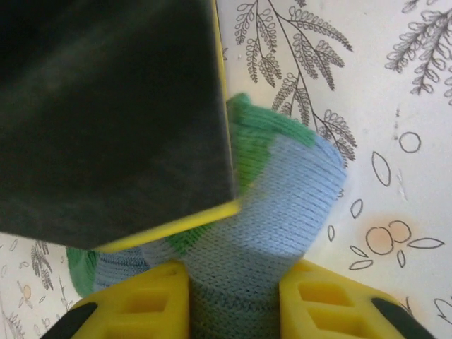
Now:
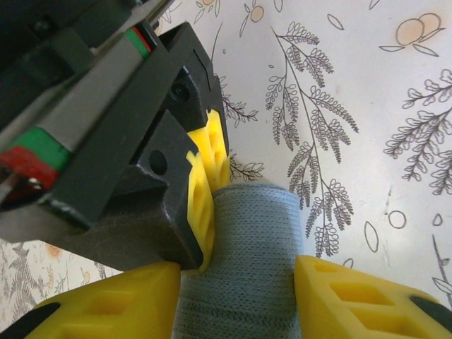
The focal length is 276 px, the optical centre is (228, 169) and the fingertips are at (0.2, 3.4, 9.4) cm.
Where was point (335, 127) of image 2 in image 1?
[323, 49]
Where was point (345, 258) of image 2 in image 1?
[353, 200]
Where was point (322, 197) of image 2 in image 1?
[316, 134]
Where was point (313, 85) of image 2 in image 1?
[291, 5]
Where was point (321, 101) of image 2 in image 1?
[303, 22]
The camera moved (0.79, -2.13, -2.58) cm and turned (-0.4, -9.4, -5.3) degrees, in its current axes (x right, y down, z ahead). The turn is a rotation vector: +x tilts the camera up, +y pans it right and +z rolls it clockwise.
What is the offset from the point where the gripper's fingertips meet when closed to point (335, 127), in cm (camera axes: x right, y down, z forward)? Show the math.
Match in image 1: (323, 49)
Lens distortion: small
Without the rotation = (323, 49) rotated by (0.4, 9.4, 5.3) degrees = (390, 49)
Disparity in y = 49 − 127 = -78 px
Pixels from centre = 49 − 169 = -120 px
Depth = (focal length × move down − pixels from centre × move ahead) / disparity = (276 × (-2.13) − (-120) × (-2.58)) / (-78) = (-587.88 − 309.6) / (-78) = -897.48 / (-78) = 11.5 cm
Right of the camera = (x − centre x) × depth / focal length = (335 − 228) × 11.5 / 276 = 4.5 cm
Down from the camera = (y − centre y) × depth / focal length = (127 − 169) × 11.5 / 276 = -1.8 cm
Offset = (right, down, depth) − fingertips = (4.5, -1.8, 11.5) − (0.2, 3.4, 9.4) = (4.3, -5.2, 2.1) cm
Between the fingers? no
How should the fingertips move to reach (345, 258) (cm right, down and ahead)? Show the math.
Match in image 1: (353, 200)
Lens distortion: small
Without the rotation = (353, 200) rotated by (0.4, 9.4, 5.3) degrees = (408, 216)
Disparity in x = 408 − 345 = 63 px
Pixels from centre = 408 − 228 = 180 px
Depth = (focal length × move right − pixels from centre × move ahead) / disparity = (276 × 0.79 − 180 × (-2.58)) / 63 = (218.04 − (-464.4)) / 63 = 682.44 / 63 = 10.8 cm
Right of the camera = (x − centre x) × depth / focal length = (345 − 228) × 10.8 / 276 = 4.6 cm
Down from the camera = (y − centre y) × depth / focal length = (258 − 169) × 10.8 / 276 = 3.5 cm
Offset = (right, down, depth) − fingertips = (4.6, 3.5, 10.8) − (0.2, 3.4, 9.4) = (4.4, 0.1, 1.4) cm
Between the fingers? maybe
